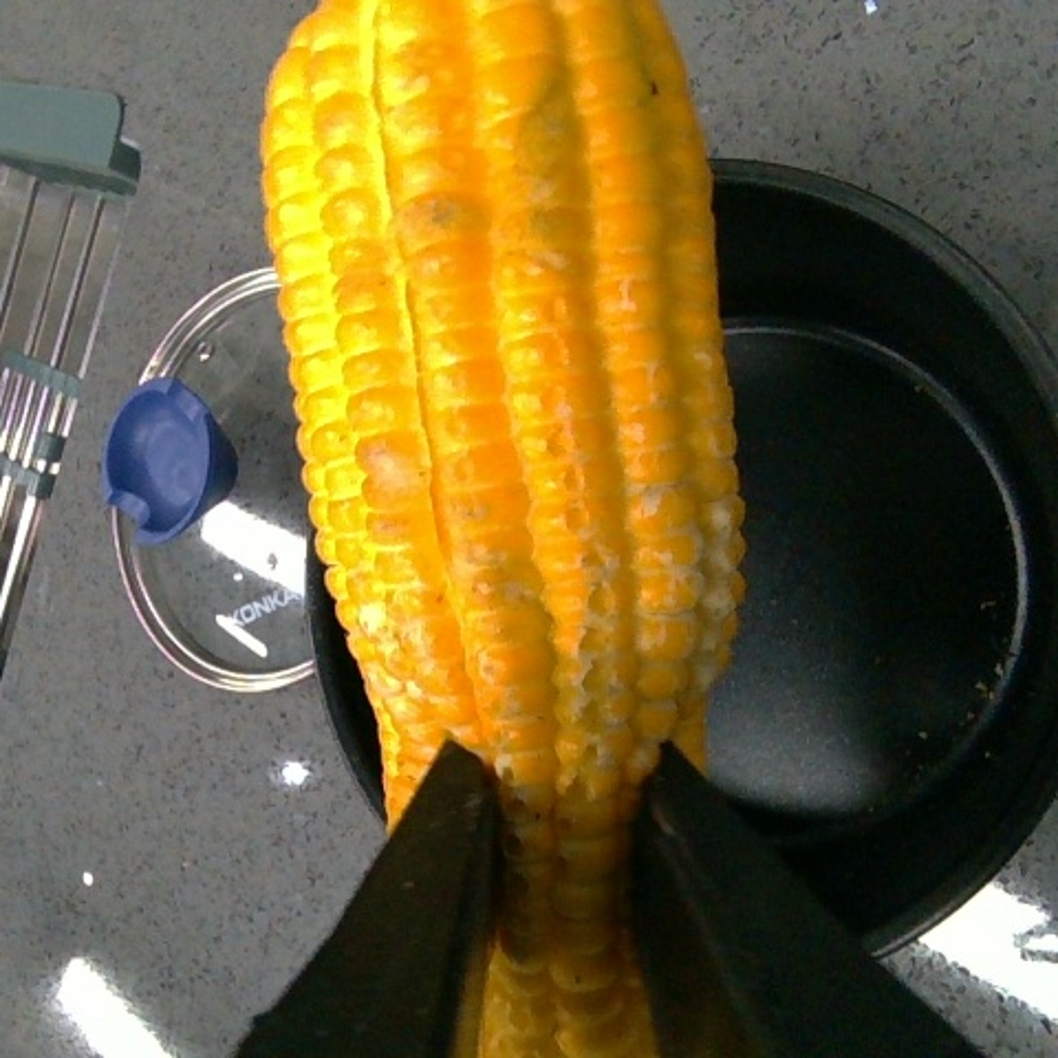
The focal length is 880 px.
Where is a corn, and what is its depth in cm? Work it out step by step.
Pixel: (512, 441)
Opposite edges: (318, 545), (741, 505)
Apparent span = sqrt((741 - 318)^2 + (545 - 505)^2) = 425 px
Physical span: about 4.5 cm
Depth = focal length * physical span / apparent span = 880 * 4.5 / 425 = 9.3 cm
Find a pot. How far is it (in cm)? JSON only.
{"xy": [898, 616], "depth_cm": 22.0}
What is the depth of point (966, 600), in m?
0.21
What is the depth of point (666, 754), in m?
0.09
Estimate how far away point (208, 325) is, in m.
0.37
